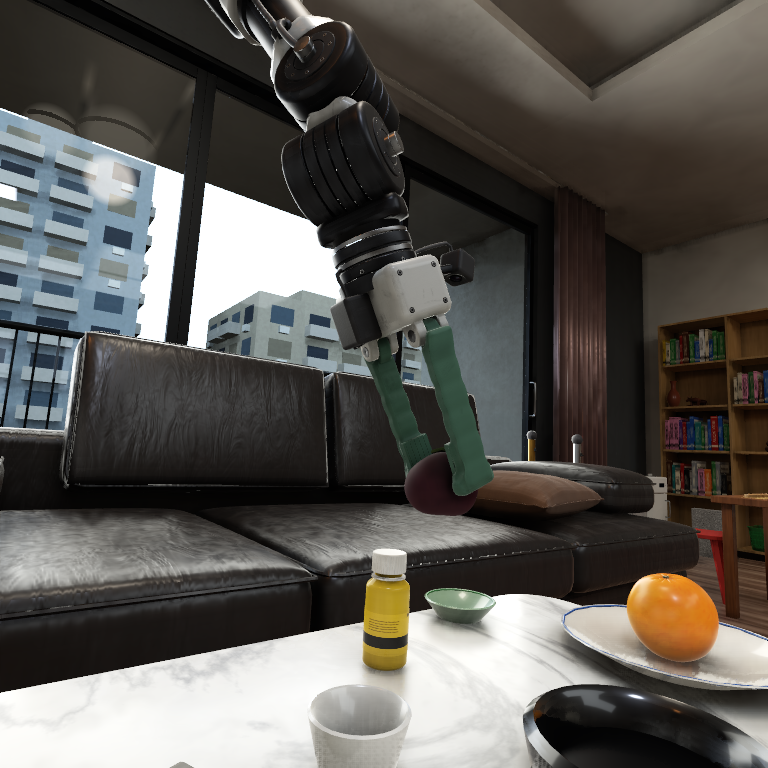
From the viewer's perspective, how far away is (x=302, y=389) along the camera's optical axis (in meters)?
1.601

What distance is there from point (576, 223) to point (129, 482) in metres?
3.443

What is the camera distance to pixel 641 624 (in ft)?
1.494

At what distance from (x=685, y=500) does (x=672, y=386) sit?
0.952m

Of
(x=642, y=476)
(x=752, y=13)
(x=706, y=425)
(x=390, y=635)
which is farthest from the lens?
(x=706, y=425)

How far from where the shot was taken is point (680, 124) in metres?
2.876

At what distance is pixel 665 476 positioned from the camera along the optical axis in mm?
4012

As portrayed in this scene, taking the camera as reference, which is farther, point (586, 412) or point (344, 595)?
point (586, 412)

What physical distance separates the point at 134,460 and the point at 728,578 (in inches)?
92.46

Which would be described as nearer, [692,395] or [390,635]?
[390,635]

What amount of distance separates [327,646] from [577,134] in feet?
10.995

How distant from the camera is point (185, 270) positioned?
7.101 feet

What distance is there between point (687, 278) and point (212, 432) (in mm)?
4413

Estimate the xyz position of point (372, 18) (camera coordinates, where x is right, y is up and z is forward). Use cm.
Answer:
(-5.3, 169.8, 228.5)

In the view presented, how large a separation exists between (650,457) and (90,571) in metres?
4.626

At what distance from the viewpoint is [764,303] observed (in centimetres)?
382.4

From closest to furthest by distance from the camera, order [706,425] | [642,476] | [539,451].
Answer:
[642,476] < [539,451] < [706,425]

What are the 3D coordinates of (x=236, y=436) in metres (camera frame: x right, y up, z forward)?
(-0.425, -0.151, 1.416)

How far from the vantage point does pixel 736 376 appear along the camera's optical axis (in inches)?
149.34

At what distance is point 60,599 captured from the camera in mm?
602

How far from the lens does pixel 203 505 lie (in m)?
1.461

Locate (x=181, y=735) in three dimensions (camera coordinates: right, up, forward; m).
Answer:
(-0.124, -0.215, 0.300)

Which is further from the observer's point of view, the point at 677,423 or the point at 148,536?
the point at 677,423
